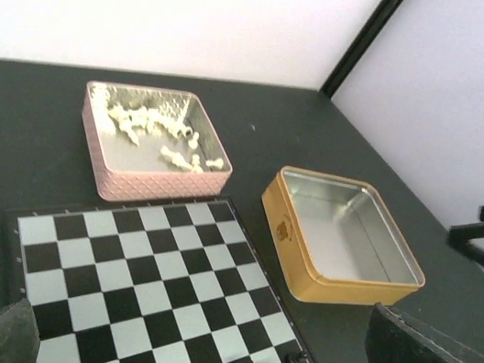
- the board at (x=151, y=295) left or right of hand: Left
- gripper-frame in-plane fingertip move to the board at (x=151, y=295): Left: 0.05 m and down: 0.17 m
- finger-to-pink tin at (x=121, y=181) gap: 0.34 m
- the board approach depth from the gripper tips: 0.21 m
